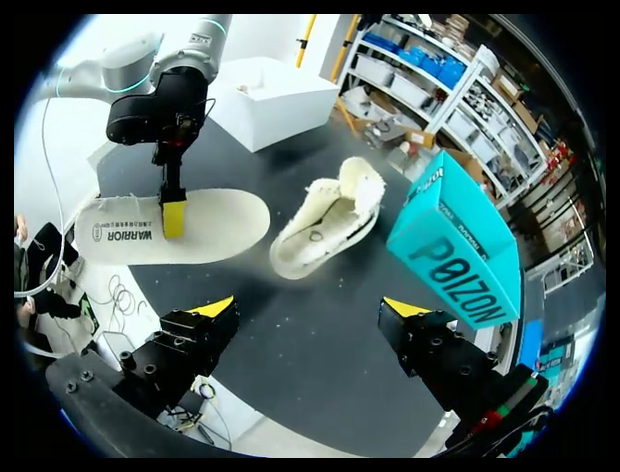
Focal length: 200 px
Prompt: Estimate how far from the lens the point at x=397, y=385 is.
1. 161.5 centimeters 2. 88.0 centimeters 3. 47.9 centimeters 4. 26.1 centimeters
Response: 4. 26.1 centimeters

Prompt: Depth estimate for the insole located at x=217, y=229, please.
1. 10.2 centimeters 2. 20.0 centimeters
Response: 2. 20.0 centimeters

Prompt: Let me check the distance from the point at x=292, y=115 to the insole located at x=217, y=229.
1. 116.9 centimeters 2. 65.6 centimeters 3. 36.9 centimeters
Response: 3. 36.9 centimeters

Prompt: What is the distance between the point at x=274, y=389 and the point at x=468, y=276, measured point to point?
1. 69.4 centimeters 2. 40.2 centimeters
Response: 2. 40.2 centimeters

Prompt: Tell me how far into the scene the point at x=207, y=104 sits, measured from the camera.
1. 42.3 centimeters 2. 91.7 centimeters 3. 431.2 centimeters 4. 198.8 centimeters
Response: 1. 42.3 centimeters

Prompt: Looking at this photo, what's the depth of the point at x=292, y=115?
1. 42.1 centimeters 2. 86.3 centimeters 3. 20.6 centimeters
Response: 1. 42.1 centimeters

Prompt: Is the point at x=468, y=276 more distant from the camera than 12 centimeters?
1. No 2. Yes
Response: 2. Yes

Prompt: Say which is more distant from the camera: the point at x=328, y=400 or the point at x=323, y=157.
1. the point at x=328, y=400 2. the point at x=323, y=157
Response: 2. the point at x=323, y=157

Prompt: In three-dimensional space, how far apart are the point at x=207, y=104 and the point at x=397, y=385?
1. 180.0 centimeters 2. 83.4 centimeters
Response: 2. 83.4 centimeters

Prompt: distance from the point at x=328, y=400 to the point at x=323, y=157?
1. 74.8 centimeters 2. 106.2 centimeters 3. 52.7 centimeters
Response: 3. 52.7 centimeters

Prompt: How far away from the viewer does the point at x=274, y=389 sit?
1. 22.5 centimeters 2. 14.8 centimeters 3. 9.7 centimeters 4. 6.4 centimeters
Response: 1. 22.5 centimeters

